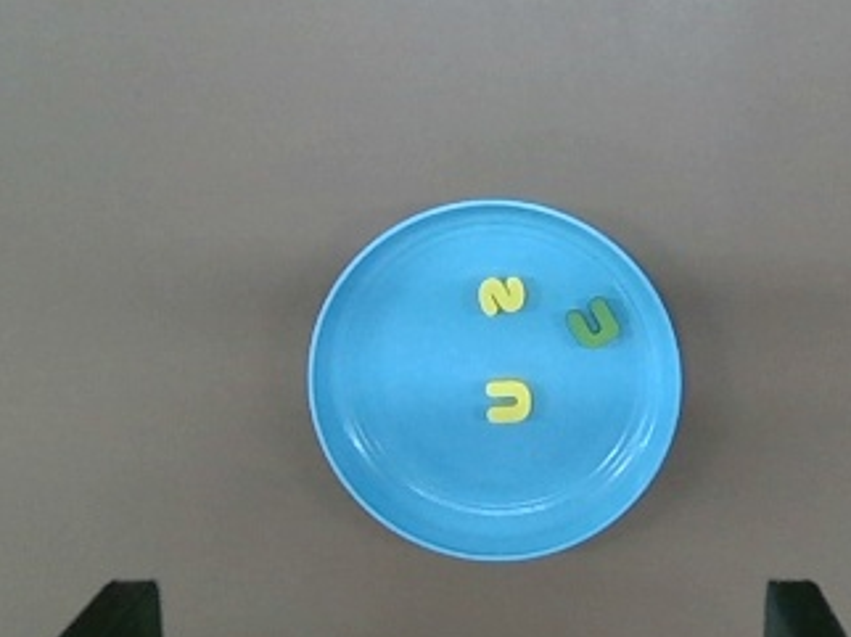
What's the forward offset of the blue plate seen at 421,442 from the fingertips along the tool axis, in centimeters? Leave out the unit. 39.5
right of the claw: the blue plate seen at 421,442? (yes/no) no
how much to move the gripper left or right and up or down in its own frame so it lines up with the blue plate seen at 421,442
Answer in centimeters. 5.1 to the left, 9.9 down
